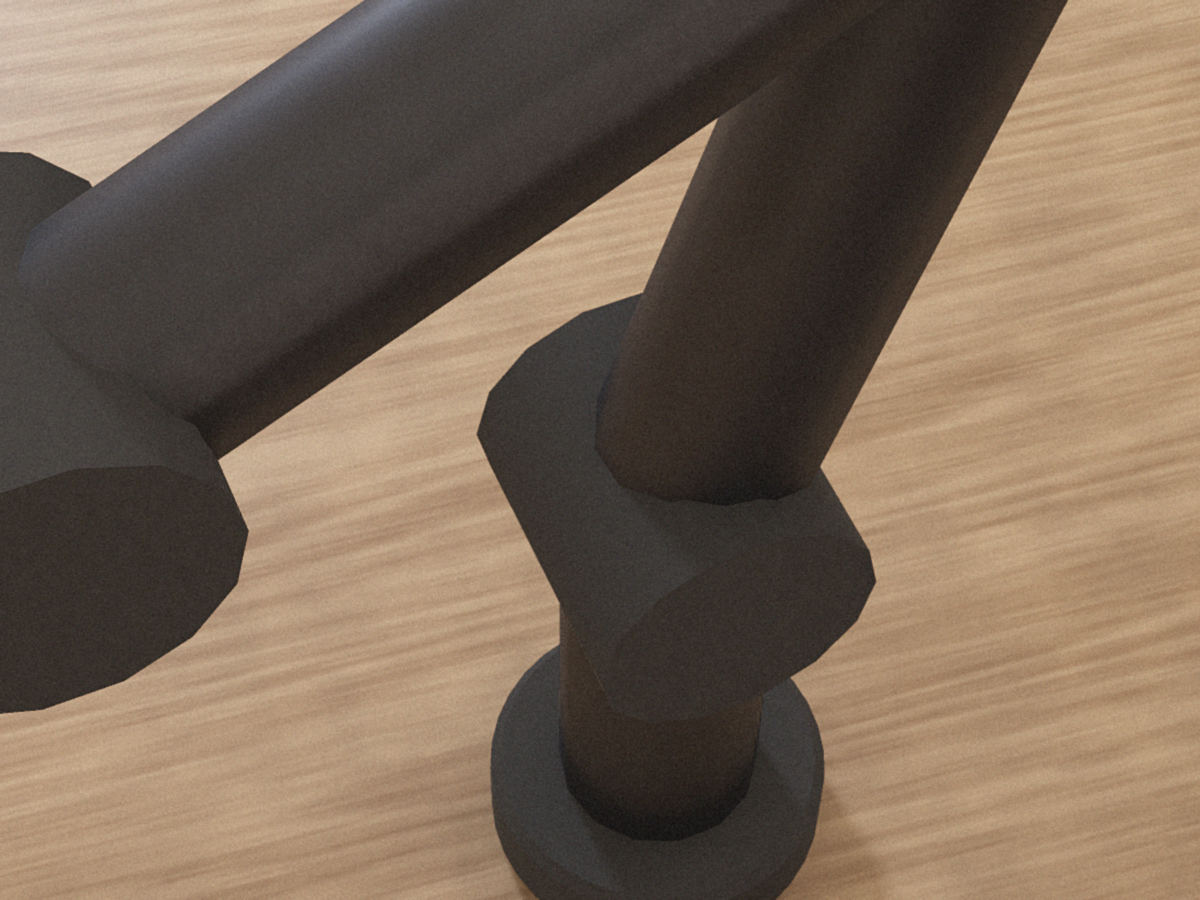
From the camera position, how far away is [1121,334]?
1182 millimetres

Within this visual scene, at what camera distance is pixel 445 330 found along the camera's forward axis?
1.178 meters

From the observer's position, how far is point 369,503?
3.697 ft

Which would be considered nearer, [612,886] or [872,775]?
[612,886]

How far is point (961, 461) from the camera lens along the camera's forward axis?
114.3 centimetres

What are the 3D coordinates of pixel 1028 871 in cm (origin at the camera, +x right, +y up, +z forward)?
(16.0, -15.7, 103.5)

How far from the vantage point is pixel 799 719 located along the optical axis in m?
1.031

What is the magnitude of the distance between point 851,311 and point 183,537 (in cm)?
21.7

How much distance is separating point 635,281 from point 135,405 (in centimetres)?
57.4

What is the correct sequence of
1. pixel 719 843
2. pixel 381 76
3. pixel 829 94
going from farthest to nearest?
pixel 719 843, pixel 829 94, pixel 381 76

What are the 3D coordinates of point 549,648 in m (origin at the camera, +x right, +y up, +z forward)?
(-0.020, -0.078, 1.088)

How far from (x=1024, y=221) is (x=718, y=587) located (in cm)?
43.5

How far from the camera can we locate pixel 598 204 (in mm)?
1220

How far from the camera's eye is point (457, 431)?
1.148 meters

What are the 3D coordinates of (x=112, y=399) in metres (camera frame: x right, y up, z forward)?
(-0.112, 0.012, 0.636)

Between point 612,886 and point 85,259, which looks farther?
point 612,886

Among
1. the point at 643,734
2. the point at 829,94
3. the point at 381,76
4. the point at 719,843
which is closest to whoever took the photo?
the point at 381,76

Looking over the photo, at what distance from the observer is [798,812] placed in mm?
1009

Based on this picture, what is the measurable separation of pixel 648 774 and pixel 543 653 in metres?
0.136

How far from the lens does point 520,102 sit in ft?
2.101

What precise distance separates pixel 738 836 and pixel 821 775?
4.1 centimetres

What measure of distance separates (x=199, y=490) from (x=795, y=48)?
17.6cm
